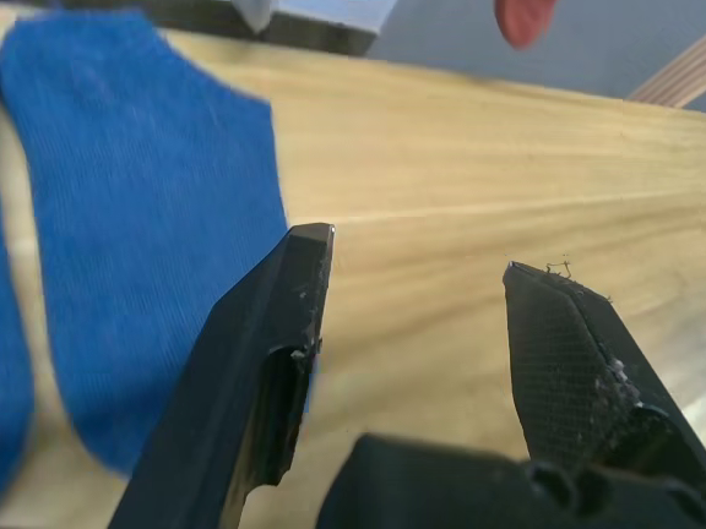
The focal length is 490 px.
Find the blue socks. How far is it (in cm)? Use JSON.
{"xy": [131, 223], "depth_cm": 17.4}
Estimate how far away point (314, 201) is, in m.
0.231
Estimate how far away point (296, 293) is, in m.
0.073
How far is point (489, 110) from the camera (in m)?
0.355
